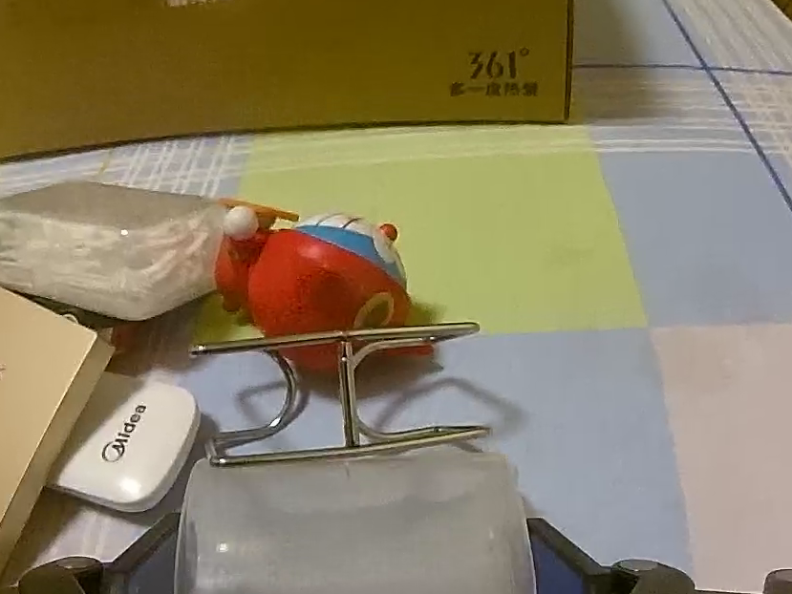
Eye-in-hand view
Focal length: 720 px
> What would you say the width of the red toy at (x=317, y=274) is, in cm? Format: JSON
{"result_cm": 3.2}
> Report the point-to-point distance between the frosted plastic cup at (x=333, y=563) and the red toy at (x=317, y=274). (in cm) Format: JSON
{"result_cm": 8.3}
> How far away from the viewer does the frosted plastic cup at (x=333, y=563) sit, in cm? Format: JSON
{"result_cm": 12.2}
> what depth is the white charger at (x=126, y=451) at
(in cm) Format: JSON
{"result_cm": 18.9}
